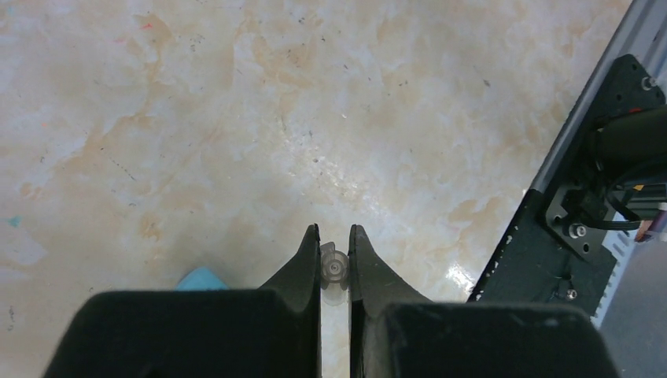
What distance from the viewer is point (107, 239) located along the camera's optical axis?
0.593ft

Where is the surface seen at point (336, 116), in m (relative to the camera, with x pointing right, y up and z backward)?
(-0.002, 0.048, -0.229)

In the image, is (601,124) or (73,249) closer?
(73,249)

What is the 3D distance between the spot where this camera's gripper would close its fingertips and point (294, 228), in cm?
7.2

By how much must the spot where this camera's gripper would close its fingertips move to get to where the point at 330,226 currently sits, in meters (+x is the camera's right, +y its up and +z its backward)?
(-0.005, -0.005, -0.075)

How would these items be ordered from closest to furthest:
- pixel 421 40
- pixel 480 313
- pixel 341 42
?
pixel 480 313 < pixel 341 42 < pixel 421 40

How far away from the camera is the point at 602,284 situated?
30.1cm

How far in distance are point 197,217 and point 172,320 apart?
0.177 m

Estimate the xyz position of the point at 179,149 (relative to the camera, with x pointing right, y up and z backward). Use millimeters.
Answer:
(-92, 23, -195)

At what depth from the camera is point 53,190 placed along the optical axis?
174mm

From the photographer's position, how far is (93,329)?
0.105 feet

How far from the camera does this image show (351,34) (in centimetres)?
23.5

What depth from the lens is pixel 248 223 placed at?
0.206m

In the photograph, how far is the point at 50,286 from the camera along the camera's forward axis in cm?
17.1

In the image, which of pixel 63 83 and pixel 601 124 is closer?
pixel 63 83

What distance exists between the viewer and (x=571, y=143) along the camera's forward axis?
11.77 inches

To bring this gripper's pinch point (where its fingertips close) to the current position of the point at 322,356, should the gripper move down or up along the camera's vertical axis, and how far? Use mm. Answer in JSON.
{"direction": "down", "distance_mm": 88}

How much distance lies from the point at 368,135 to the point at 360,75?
0.043 m

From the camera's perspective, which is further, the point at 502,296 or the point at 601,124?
the point at 601,124

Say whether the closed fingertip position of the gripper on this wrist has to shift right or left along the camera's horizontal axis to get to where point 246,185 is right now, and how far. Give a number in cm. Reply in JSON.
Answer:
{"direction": "left", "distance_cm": 5.6}

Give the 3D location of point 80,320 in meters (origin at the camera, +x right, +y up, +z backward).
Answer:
(-0.025, -0.013, -0.033)

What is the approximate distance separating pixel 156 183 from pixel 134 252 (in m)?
0.039

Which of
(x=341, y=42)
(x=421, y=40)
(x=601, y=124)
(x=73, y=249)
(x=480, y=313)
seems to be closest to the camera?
(x=480, y=313)

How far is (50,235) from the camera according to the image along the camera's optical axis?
0.172m

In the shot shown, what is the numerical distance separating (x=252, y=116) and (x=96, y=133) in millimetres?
84

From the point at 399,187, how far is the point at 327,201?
2.15 inches
